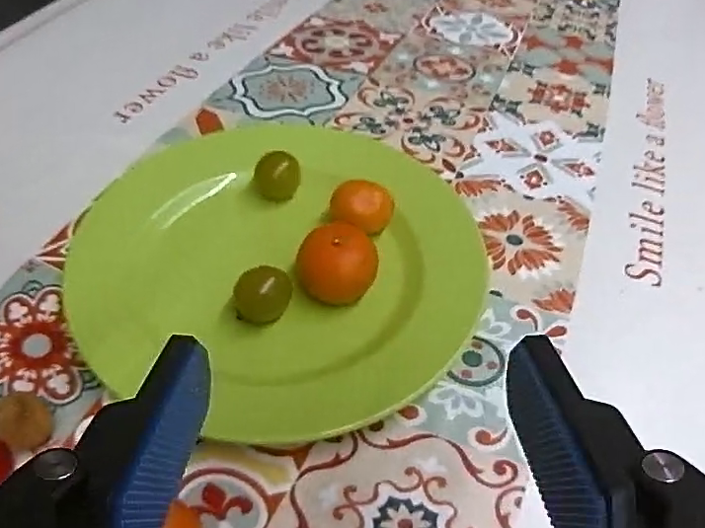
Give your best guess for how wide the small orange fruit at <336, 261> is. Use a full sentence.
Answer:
The span of the small orange fruit at <336, 261> from edge to edge is 1.5 in.
